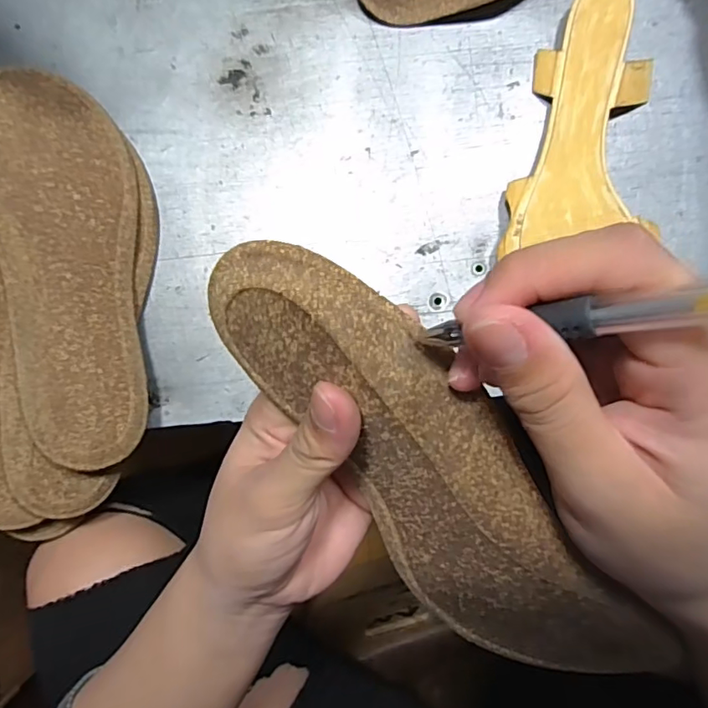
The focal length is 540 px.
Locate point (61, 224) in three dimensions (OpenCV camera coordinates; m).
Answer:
(-0.170, -0.075, 0.319)

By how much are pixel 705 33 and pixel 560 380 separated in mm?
352

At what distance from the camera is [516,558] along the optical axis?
18.8 centimetres

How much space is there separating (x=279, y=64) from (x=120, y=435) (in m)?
0.255

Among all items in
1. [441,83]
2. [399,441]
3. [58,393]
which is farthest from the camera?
[441,83]

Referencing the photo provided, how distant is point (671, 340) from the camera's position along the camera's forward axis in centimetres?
12.3

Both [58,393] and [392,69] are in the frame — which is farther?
[392,69]

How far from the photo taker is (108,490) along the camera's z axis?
328 mm

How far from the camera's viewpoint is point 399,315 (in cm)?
16.1

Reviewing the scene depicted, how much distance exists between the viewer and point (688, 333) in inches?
4.74

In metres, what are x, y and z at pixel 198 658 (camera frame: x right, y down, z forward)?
(-0.067, 0.131, 0.232)

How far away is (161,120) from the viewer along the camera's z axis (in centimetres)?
35.6

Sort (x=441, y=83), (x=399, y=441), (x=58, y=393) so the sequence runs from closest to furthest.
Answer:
(x=399, y=441) → (x=58, y=393) → (x=441, y=83)

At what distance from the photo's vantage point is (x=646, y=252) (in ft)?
0.385

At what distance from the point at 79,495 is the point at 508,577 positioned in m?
0.248

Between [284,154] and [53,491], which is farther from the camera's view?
[284,154]

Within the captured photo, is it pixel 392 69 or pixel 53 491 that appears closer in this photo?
pixel 53 491

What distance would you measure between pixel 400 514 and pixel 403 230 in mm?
200

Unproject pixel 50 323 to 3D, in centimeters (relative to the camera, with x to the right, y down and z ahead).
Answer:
(-17.3, -1.7, 31.2)

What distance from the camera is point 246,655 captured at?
0.799 feet

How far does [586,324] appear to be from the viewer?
0.124 metres

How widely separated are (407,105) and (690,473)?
296 millimetres

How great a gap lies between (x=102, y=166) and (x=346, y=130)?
0.503 ft
